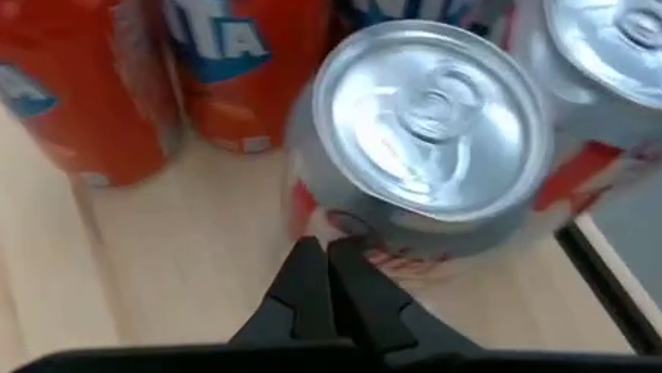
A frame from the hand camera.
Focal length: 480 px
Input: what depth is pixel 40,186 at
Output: 26.3 centimetres.
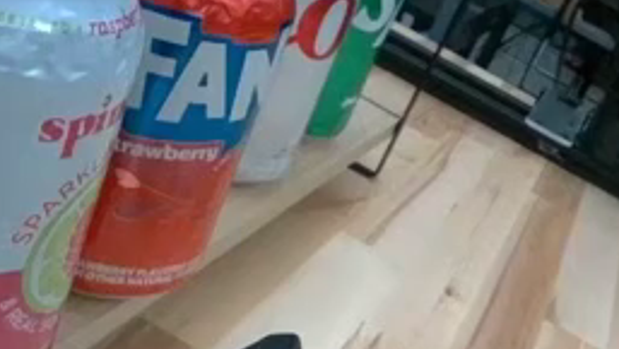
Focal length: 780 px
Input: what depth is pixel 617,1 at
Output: 57.4 centimetres.
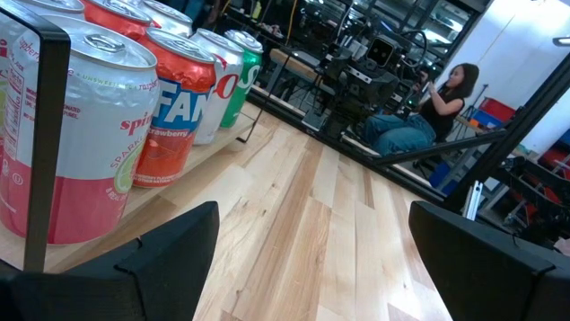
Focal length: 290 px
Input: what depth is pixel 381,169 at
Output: 79.0 centimetres.
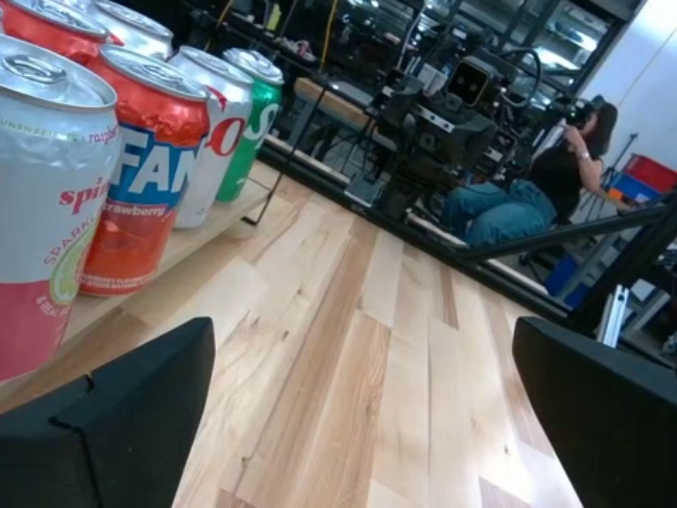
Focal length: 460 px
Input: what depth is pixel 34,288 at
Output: 17.5 centimetres.
